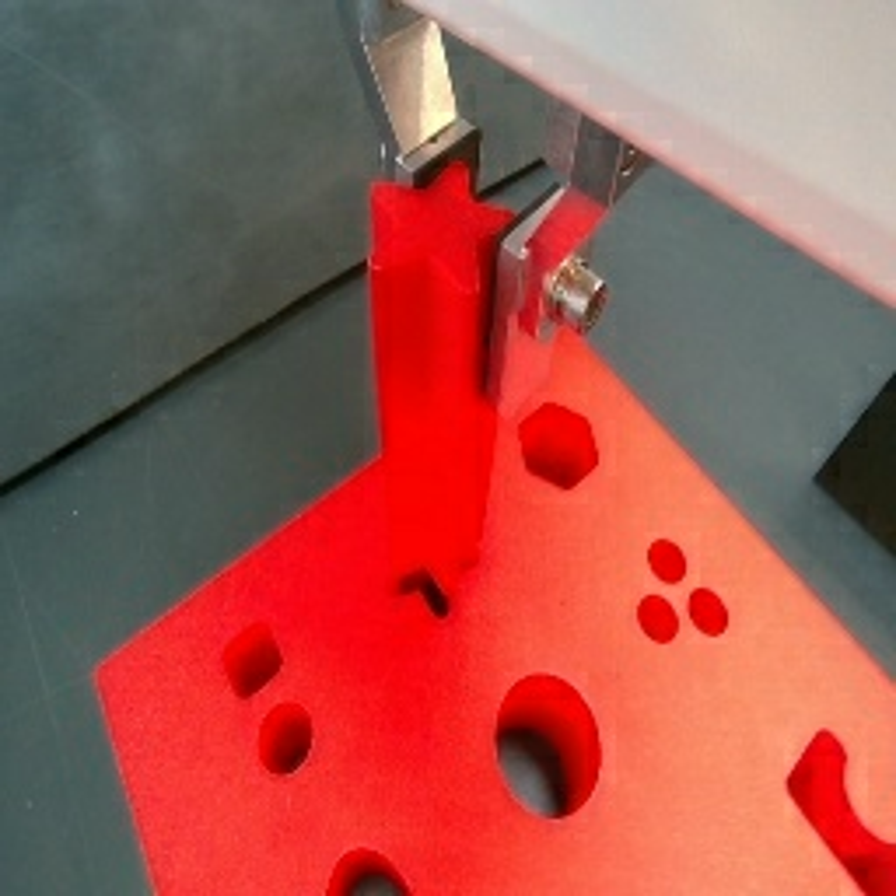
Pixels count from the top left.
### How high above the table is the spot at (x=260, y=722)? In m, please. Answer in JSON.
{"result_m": 0.050}

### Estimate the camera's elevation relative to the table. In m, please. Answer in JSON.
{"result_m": 0.240}

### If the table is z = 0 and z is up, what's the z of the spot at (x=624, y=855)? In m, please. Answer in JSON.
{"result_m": 0.050}

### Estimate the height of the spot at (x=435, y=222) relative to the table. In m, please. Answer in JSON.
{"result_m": 0.166}

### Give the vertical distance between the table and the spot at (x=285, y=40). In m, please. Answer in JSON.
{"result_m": 0.090}

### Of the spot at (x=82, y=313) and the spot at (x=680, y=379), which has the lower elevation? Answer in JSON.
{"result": "spot at (x=680, y=379)"}

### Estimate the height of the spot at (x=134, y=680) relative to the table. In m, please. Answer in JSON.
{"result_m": 0.049}

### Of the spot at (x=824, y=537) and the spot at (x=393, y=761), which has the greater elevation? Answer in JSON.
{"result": "spot at (x=393, y=761)"}

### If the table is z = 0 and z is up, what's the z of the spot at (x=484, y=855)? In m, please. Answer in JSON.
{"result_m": 0.050}

